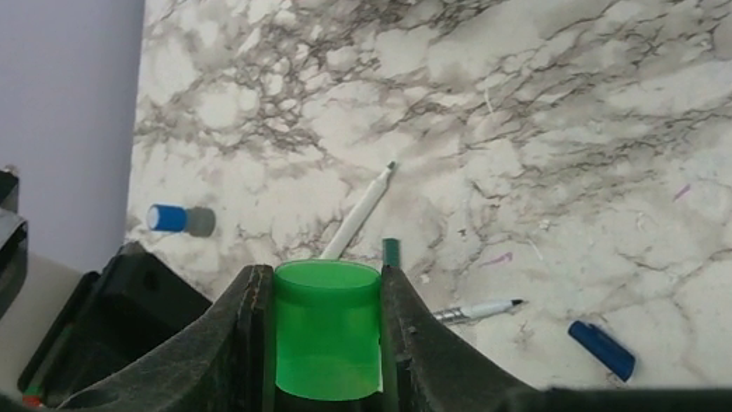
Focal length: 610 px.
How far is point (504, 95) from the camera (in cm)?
42.2
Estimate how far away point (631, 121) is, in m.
0.359
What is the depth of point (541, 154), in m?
0.397
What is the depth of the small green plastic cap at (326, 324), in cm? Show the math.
True size ≈ 3.2 cm
Edge pixels: (326, 261), (326, 400)
Size in the image = 400 - 261 = 139 px
Depth = focal length * true size / size in the image = 610 * 3.2 / 139 = 14.0 cm
